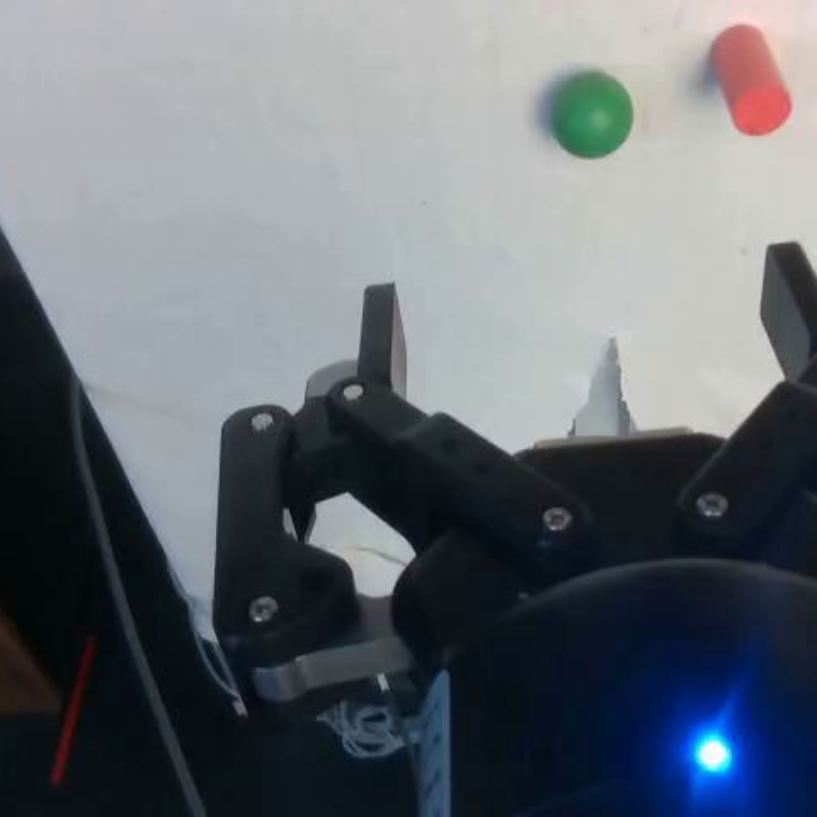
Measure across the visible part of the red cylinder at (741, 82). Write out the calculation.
Physical span ≈ 2.7 cm
Endpoints: (722, 90), (776, 70)
Span in pixels = sqrt((776 - 722)^2 + (90 - 70)^2) = 58 px
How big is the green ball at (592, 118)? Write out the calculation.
Physical span ≈ 4.2 cm
Endpoints: (592, 72), (592, 157)
Span in pixels = 157 - 72 = 85 px
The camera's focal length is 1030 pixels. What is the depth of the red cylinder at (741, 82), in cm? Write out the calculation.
Depth = focal length * physical span / span in pixels = 1030 * 2.7 / 58 = 47.9 cm
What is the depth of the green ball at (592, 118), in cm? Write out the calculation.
Depth = focal length * physical span / span in pixels = 1030 * 4.2 / 85 = 50.9 cm
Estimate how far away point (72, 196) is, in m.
0.617
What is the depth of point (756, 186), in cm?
60.8
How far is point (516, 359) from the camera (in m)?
0.713
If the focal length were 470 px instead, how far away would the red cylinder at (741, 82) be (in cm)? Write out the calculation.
Depth = focal length * physical span / span in pixels = 470 * 2.7 / 58 = 21.9 cm
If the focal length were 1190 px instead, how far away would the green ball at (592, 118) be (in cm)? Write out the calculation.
Depth = focal length * physical span / span in pixels = 1190 * 4.2 / 85 = 58.8 cm
